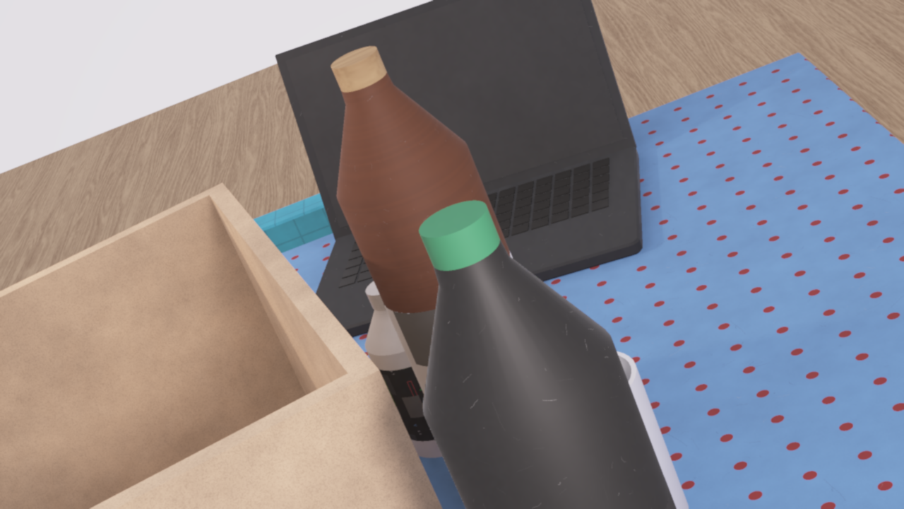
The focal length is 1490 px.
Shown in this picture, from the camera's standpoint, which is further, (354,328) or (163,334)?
(354,328)

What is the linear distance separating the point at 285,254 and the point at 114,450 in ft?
1.548

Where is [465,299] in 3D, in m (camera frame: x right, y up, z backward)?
(0.006, -0.018, -0.610)

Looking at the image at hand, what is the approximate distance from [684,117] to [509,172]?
0.184 m

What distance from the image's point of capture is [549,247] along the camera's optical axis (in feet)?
4.230

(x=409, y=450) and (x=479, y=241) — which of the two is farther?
(x=409, y=450)

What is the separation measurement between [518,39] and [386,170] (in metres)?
0.572

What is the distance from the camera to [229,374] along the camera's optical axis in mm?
1115

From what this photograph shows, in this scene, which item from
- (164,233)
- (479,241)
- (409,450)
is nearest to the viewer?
(479,241)

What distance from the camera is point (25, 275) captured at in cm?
420.8

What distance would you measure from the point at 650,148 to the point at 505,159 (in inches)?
5.53

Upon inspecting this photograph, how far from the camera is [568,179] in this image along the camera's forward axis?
4.615 ft

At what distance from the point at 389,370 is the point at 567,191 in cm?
39.4

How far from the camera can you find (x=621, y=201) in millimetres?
1319

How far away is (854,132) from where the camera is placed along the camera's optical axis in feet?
4.251

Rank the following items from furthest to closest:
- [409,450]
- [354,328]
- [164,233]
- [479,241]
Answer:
[354,328]
[164,233]
[409,450]
[479,241]

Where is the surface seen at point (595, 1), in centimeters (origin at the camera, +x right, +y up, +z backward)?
(43.5, 77.1, -452.0)

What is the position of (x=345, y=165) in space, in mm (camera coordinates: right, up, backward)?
(-65, 54, -908)

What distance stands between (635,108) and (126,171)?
1.909 m

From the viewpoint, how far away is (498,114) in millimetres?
1444

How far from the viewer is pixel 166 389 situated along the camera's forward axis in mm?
1102

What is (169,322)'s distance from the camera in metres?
1.088
